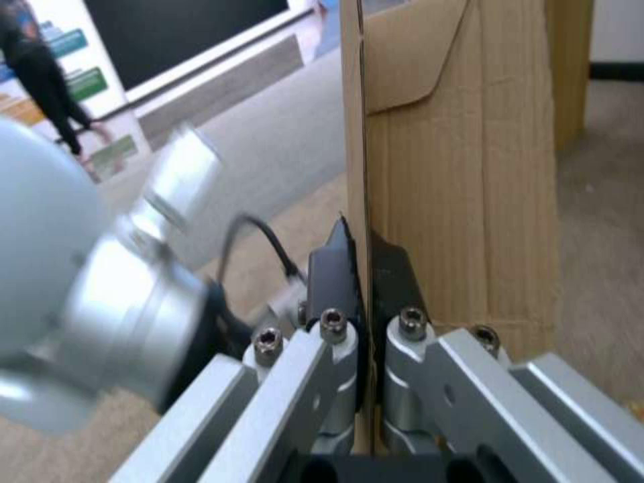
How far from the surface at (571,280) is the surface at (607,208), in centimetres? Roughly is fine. Approx. 21 cm
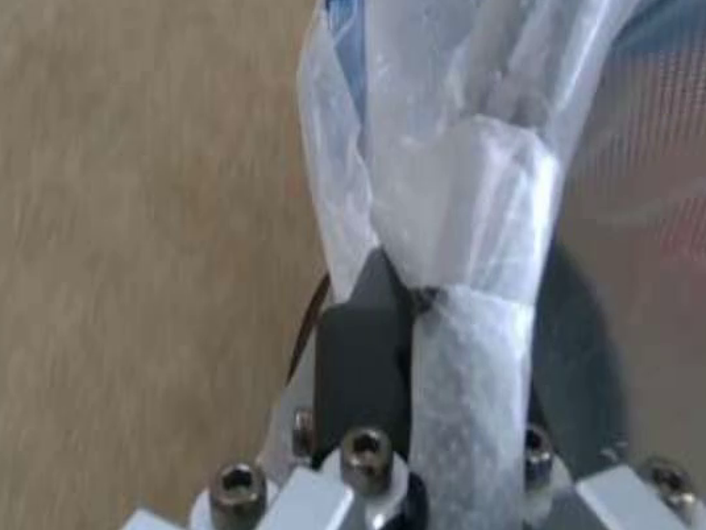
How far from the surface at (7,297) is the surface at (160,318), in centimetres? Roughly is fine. Approx. 10 cm
